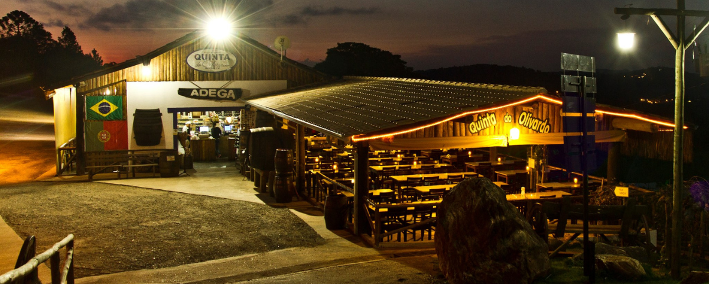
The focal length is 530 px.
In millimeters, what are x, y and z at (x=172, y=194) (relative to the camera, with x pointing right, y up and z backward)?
(-4801, -1397, -13961)

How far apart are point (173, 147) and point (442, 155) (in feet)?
31.3

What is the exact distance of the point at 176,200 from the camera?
43.0 feet

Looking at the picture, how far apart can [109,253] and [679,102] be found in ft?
28.2

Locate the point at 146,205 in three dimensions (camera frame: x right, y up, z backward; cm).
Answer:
(-491, -150, -1249)

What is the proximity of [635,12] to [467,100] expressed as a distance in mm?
3767

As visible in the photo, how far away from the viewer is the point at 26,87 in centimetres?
6181

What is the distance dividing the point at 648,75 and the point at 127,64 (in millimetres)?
50974

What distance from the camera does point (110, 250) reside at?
8.68 m

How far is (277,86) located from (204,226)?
1107 cm

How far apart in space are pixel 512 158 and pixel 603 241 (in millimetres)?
8809

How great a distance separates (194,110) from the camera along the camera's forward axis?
19.7 meters

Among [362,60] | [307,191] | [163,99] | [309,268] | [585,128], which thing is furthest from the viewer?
[362,60]

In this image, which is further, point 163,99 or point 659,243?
point 163,99

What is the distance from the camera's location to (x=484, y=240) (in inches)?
237

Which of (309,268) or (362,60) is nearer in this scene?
(309,268)

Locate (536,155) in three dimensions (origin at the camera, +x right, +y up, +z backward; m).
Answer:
(4.38, -0.32, -12.69)

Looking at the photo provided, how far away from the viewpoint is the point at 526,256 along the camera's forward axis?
19.5 feet

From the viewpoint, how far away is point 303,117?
11.7m

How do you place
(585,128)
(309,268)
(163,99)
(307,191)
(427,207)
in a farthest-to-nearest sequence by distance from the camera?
(163,99) > (307,191) > (427,207) > (309,268) > (585,128)

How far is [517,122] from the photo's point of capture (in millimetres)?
10312

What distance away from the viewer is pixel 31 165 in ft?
64.3
